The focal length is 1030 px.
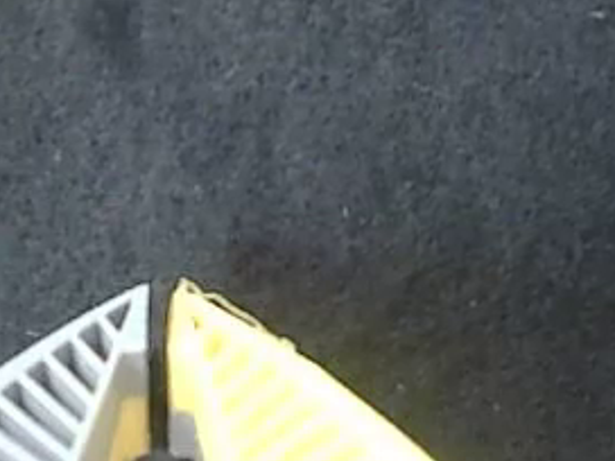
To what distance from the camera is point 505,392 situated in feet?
0.494

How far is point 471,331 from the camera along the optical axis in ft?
0.494

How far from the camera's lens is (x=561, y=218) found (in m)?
0.150

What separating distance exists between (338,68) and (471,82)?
0.063 ft

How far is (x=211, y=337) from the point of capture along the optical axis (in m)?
0.124

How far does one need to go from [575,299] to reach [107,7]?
80 mm

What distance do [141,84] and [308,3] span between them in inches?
1.09

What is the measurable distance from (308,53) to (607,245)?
0.050m

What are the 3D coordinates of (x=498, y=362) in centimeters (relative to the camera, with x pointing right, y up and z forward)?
(2.7, -1.8, 15.0)

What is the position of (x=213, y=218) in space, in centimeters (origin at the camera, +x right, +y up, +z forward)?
(-1.4, 0.2, 15.2)

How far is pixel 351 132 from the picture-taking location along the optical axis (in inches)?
5.93

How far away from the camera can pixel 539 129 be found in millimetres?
149

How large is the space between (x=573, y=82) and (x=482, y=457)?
0.054 m

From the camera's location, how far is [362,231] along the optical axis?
0.151 m

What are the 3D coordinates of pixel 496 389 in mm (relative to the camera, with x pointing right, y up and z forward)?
(26, -22, 151)

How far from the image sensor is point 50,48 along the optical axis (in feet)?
0.498

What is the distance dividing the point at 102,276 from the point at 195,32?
3.9 cm

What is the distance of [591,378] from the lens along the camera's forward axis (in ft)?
0.492
